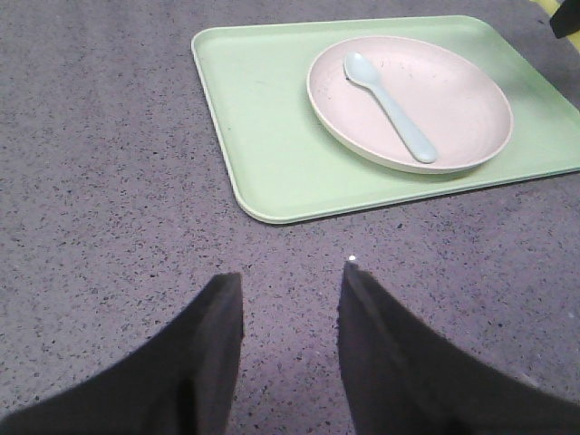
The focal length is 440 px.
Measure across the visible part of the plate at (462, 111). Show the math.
True size: about 19.4 cm
Edge pixels: (307, 77), (511, 133)
Apparent size = sqrt((511 - 307)^2 + (133 - 77)^2) = 212 px
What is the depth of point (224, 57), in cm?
47.7
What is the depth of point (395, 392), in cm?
7.5
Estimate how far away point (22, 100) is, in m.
0.402
